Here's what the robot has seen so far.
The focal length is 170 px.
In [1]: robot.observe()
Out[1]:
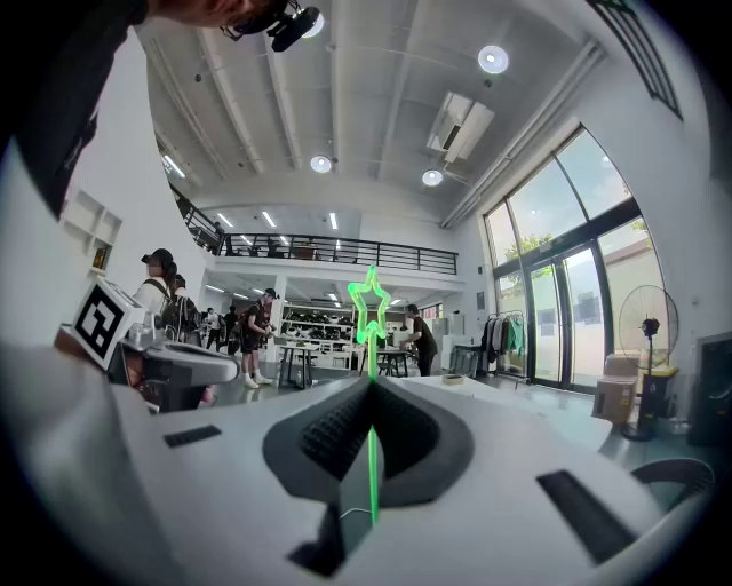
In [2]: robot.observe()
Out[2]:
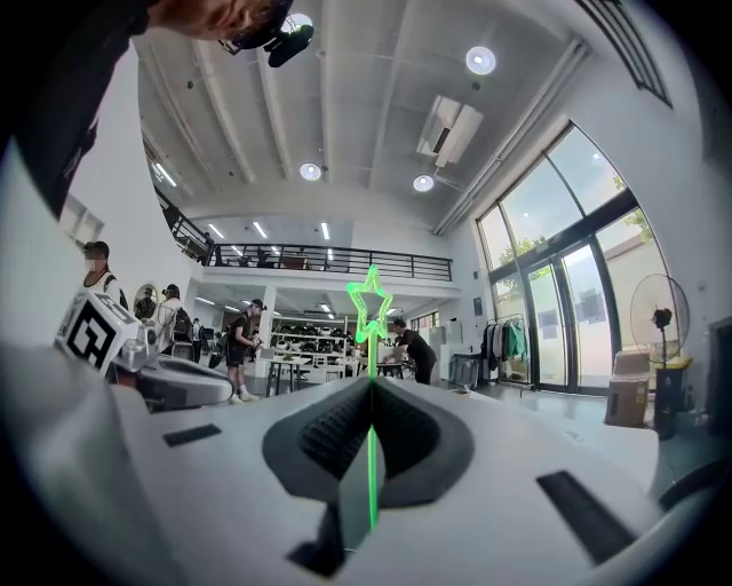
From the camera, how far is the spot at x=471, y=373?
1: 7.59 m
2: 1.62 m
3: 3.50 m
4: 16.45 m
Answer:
3
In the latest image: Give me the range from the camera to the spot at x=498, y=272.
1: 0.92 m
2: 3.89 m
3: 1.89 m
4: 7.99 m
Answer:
2
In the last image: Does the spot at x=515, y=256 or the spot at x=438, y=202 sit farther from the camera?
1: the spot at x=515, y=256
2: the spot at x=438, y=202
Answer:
2
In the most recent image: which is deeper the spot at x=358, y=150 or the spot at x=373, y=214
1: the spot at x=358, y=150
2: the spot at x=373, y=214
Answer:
2
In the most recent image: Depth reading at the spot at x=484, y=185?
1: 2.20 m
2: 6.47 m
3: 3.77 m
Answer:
3
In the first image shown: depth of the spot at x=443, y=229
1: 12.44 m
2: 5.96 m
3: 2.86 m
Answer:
2
